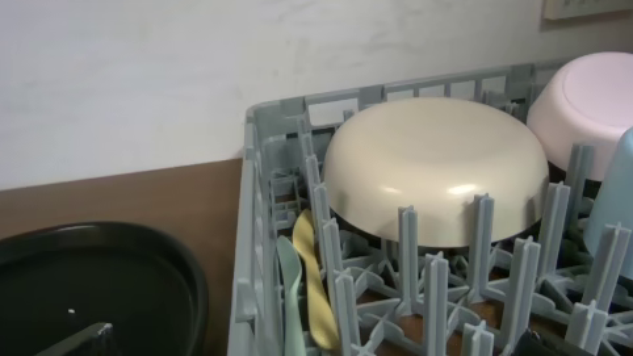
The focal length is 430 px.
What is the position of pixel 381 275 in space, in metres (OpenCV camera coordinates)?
(0.053, 0.079, 0.343)

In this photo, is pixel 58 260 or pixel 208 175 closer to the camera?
pixel 58 260

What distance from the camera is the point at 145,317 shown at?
1.144ft

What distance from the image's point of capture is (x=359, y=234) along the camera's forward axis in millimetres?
375

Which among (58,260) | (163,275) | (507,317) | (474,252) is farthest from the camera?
(58,260)

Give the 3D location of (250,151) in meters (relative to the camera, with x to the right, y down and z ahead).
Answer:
(-0.059, -0.023, 0.383)

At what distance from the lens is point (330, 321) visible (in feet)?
0.943

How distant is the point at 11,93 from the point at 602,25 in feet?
2.626

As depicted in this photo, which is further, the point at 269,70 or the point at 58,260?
the point at 269,70

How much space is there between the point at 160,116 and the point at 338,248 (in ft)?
1.362

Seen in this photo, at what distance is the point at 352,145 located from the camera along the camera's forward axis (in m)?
0.366

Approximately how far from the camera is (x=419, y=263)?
32.3 centimetres

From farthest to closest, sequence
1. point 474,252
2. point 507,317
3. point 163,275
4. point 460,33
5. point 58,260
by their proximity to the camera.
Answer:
point 460,33 > point 58,260 > point 163,275 > point 474,252 > point 507,317

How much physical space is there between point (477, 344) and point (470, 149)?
0.177 metres

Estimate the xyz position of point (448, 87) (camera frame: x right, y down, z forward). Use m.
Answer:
(0.162, -0.111, 0.527)

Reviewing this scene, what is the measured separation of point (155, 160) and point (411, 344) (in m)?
0.483

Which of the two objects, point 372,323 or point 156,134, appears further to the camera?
point 156,134

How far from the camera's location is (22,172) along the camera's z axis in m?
0.626

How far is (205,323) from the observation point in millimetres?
313

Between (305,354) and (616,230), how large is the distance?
19.8cm

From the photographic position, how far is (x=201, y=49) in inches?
22.19

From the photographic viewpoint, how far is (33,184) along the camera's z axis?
2.085ft

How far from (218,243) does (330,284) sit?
0.592 ft
